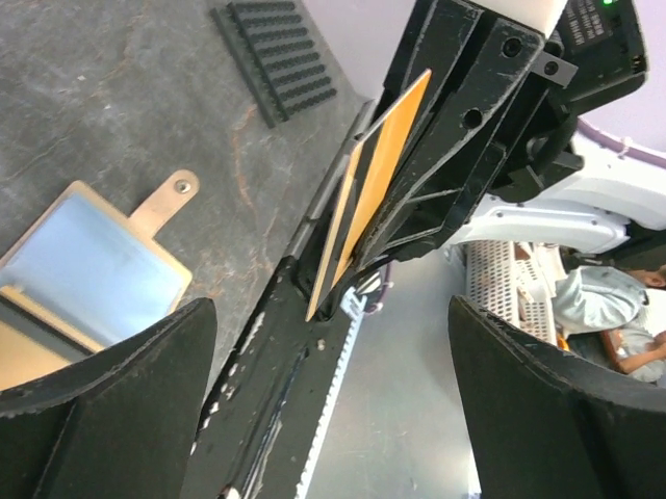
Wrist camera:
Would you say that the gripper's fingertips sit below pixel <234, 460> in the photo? no
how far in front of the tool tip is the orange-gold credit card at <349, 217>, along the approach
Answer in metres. 0.038
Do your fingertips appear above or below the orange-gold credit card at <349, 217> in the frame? below
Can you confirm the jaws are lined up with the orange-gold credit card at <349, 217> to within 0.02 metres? yes
